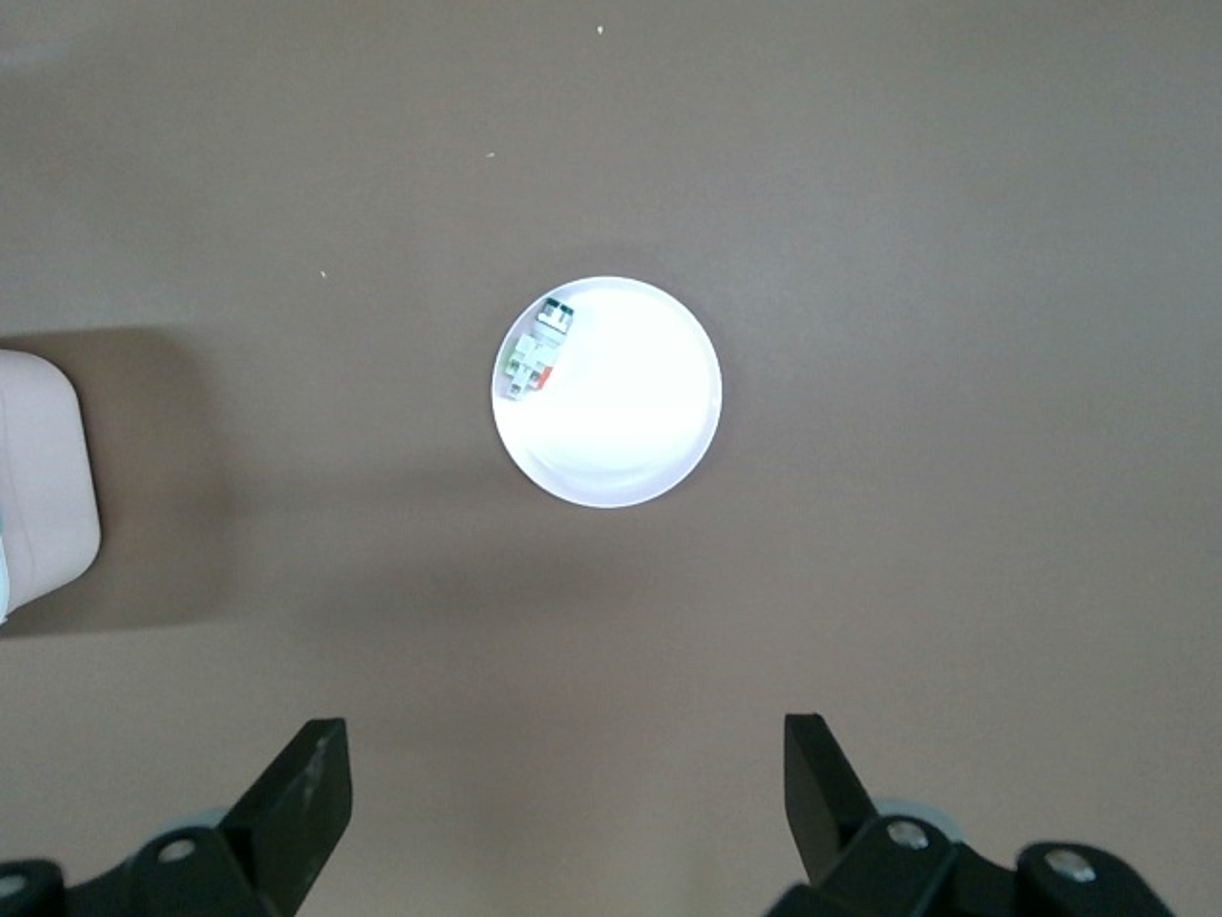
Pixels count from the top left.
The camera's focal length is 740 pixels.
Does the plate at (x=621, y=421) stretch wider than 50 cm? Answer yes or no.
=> No
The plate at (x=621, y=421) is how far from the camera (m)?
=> 0.607
